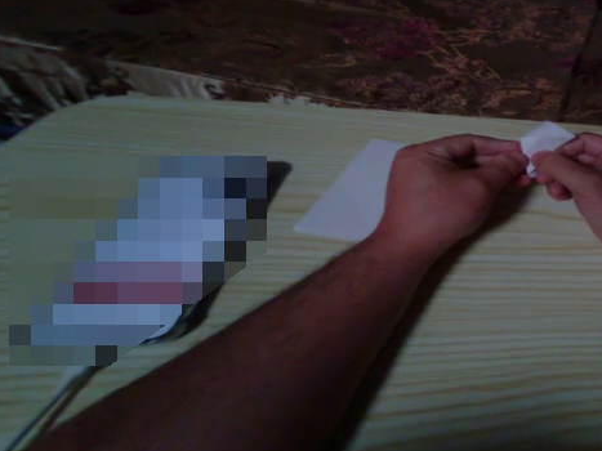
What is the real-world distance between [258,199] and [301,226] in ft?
0.16

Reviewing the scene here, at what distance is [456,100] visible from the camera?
0.64 metres

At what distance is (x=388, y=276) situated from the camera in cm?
26.5

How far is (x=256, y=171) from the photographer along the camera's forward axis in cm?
38.6

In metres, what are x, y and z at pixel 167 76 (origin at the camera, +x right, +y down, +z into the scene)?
(-0.207, -0.320, 0.831)

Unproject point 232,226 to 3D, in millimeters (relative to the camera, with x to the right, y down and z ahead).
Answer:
(-45, -1, 391)

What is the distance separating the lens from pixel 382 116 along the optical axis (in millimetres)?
423

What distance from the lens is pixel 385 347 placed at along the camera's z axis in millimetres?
280

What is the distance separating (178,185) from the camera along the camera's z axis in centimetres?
36.6

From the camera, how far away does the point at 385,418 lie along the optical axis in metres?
0.27

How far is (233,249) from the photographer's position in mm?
395

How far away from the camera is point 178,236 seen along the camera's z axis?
376 millimetres

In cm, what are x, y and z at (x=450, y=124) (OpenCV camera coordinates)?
(11.6, -11.9, 38.5)
